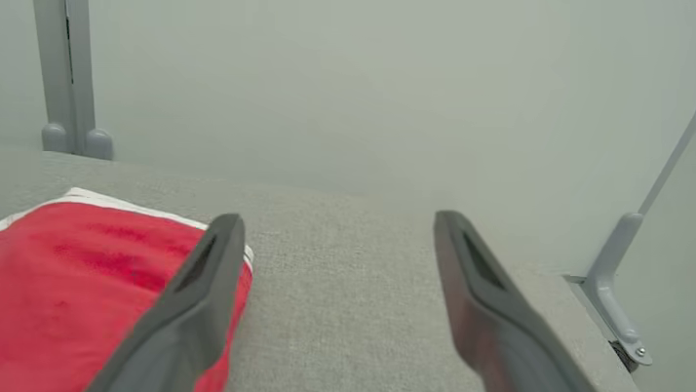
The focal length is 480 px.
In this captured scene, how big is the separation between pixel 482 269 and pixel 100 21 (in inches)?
29.11

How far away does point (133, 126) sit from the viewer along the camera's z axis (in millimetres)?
754

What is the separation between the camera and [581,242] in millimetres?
950

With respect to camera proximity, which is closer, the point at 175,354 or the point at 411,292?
the point at 175,354

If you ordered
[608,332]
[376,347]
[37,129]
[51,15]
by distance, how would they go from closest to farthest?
[376,347], [51,15], [37,129], [608,332]

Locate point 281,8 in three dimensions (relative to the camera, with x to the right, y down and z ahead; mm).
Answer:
(-96, -268, 681)

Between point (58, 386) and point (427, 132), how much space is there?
0.688 metres

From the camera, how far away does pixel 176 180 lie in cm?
43.2

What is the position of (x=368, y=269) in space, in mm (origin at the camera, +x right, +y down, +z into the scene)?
(16, 58, 378)

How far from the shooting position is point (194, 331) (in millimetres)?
79

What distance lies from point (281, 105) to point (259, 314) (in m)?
0.500

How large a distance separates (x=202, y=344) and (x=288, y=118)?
70.5cm

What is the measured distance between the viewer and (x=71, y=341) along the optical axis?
0.203 meters

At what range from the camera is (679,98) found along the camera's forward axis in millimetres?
810

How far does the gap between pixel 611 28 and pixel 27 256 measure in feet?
2.652

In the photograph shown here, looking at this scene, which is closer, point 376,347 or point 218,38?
point 376,347

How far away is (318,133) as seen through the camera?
0.784 meters

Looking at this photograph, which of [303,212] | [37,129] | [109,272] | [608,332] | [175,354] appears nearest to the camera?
[175,354]

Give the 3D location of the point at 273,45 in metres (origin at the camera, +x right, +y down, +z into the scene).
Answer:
(-0.111, -0.223, 0.706)

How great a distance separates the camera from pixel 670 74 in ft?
2.581

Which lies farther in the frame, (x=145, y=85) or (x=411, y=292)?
(x=145, y=85)

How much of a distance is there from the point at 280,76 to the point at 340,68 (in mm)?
93

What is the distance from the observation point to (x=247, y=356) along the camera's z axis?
27.9 centimetres
